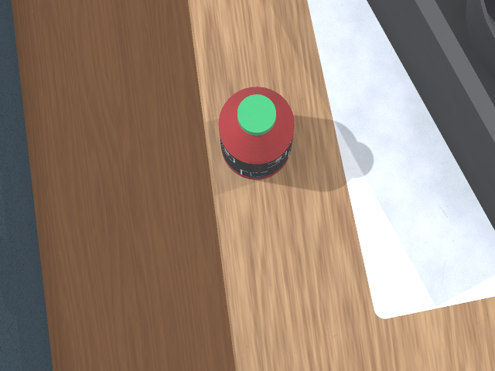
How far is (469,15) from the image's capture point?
1.309 metres

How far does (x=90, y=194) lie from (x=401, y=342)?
2.769 feet

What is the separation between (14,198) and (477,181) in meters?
0.765

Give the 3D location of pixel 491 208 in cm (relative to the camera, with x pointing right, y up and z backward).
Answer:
(20.5, -1.9, -127.9)

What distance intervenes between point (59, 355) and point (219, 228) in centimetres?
77.7

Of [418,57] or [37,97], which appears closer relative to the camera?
[418,57]

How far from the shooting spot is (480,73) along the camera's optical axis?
4.354 ft

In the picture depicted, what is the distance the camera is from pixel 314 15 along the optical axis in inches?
52.66

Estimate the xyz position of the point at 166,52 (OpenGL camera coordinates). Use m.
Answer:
(-0.111, 0.182, -2.087)

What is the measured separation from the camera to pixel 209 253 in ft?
6.723

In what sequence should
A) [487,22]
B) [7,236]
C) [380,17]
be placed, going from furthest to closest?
[7,236] → [380,17] → [487,22]

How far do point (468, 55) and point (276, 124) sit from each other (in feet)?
0.745

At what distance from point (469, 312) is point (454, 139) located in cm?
15.0

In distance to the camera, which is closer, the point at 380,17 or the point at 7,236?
the point at 380,17

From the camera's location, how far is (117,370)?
6.655 ft

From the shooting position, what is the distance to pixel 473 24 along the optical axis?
4.247ft

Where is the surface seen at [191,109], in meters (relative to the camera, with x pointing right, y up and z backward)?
(-0.076, 0.104, -2.076)

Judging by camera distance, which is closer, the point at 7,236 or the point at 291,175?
the point at 291,175

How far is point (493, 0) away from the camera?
52.43 inches

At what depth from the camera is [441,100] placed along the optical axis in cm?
125.4

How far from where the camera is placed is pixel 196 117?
2.075 m

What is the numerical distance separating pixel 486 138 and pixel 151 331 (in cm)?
95.1

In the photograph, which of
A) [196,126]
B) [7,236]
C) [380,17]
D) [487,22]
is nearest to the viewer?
[487,22]
